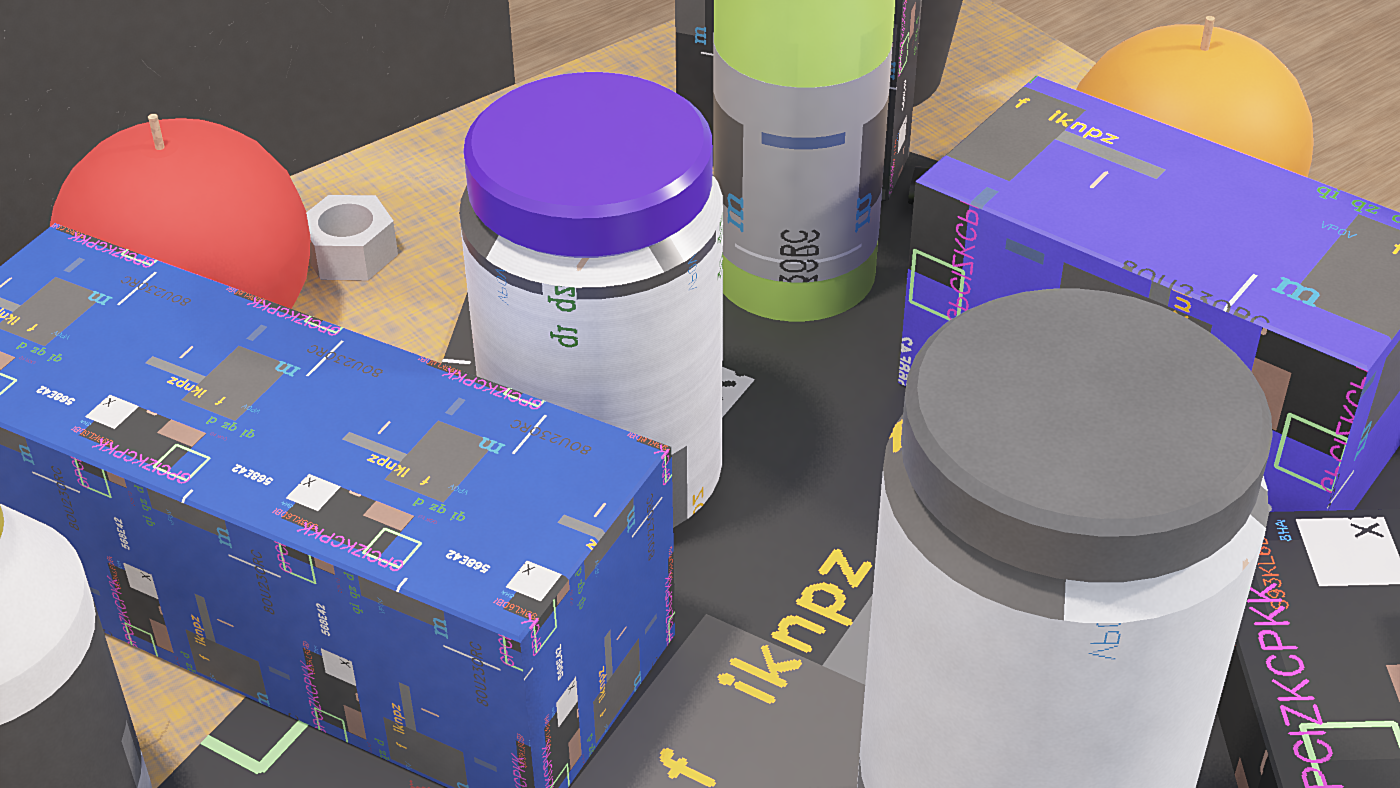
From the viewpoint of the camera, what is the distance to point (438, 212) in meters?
0.630

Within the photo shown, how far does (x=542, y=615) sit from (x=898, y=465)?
0.100 m

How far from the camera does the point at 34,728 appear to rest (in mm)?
402

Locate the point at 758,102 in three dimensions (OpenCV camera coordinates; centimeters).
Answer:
(1.6, -8.0, 54.0)

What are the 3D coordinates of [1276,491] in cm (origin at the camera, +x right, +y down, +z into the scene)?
(14.7, 2.5, 50.1)

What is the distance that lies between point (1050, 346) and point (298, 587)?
0.184 metres

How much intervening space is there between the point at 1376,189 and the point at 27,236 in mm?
1169

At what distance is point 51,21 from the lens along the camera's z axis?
35.42 inches

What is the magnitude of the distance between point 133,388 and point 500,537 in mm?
103

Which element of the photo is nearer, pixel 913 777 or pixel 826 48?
pixel 913 777

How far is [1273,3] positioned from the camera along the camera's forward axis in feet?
6.266

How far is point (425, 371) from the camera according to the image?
471mm

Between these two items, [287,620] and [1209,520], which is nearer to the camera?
[1209,520]

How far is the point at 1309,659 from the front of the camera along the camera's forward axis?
45.7 cm

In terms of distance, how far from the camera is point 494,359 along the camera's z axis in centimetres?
48.4

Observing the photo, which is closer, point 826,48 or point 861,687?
point 861,687

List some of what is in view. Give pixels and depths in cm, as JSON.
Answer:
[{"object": "nut", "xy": [350, 237], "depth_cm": 59.8}]

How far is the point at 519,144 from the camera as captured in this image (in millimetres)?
462
